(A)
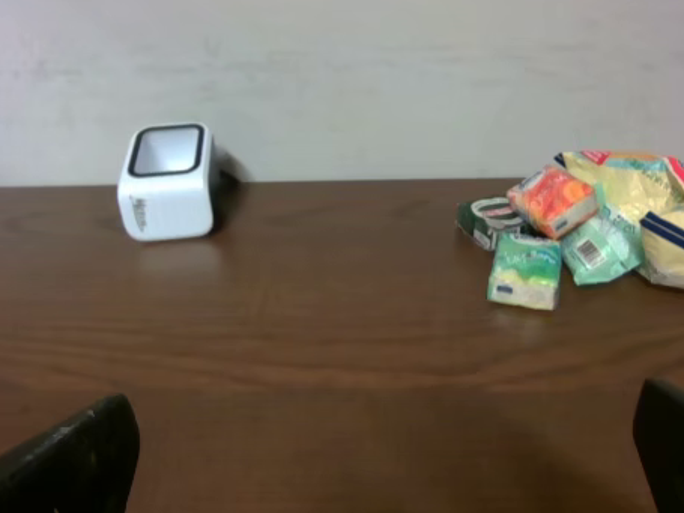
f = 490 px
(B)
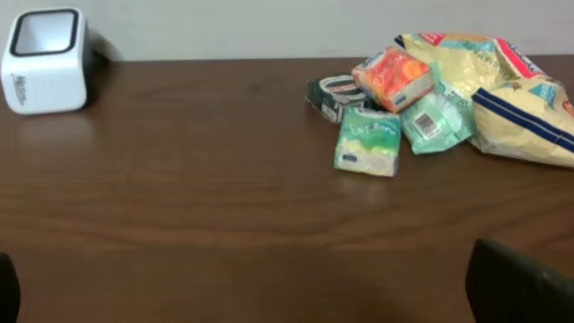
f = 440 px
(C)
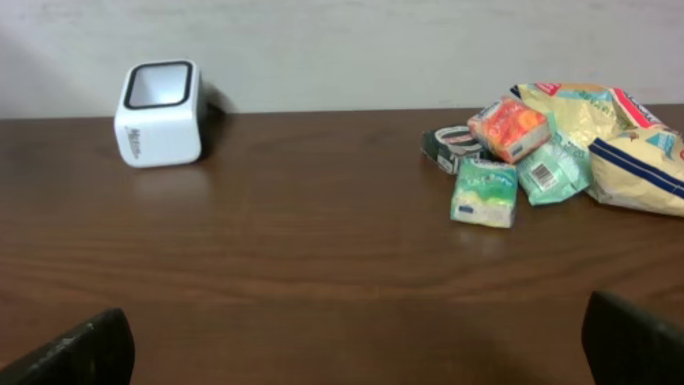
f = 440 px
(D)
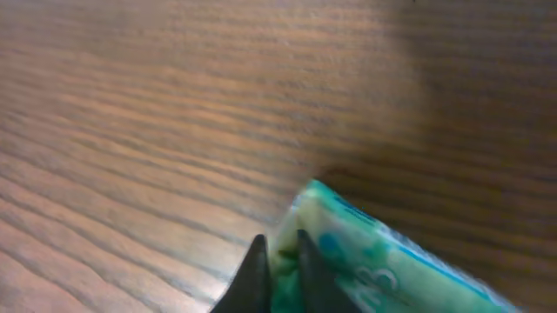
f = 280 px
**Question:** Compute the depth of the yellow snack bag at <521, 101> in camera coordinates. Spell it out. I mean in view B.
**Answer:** Forty centimetres.

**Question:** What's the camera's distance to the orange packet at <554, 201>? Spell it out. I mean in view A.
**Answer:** Forty-one centimetres.

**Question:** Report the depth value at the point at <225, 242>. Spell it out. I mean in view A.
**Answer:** Fifty-one centimetres.

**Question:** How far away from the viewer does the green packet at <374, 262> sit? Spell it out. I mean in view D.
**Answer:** Nine centimetres.

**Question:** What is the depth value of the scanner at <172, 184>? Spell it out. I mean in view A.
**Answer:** Forty-eight centimetres.

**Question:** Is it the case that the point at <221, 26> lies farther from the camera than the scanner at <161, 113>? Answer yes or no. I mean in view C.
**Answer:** Yes.

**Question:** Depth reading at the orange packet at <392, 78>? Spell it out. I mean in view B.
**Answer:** Forty-four centimetres.

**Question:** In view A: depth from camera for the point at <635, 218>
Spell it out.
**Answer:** Forty centimetres.

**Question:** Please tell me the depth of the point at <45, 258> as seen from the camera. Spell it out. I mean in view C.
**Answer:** Thirty-eight centimetres.

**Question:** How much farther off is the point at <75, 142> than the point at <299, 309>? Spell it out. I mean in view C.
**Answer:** Twenty-five centimetres.

